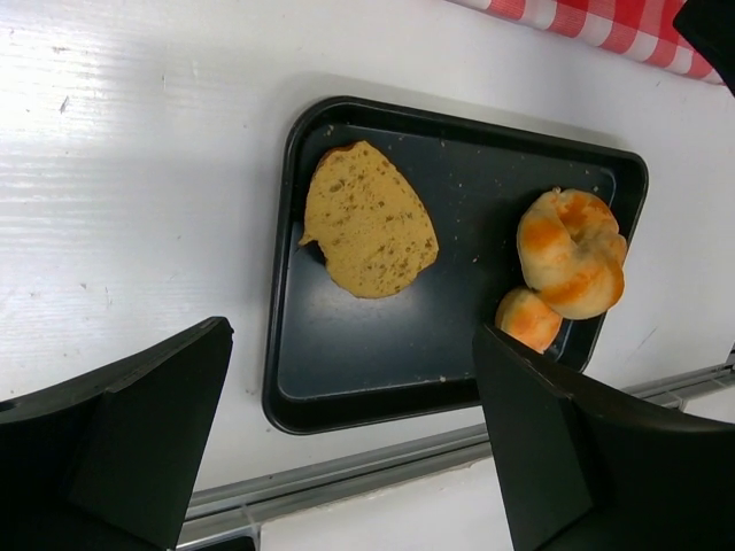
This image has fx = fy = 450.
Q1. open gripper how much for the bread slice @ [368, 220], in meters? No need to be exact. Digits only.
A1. 0.07

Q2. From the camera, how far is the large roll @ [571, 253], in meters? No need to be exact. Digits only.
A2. 0.36

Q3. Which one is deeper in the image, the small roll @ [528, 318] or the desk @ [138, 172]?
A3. small roll

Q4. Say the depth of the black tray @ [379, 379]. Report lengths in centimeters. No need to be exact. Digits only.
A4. 38

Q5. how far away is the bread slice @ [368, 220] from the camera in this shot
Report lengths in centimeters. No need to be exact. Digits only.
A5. 30

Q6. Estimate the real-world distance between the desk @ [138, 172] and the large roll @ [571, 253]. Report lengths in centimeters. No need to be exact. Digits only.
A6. 31

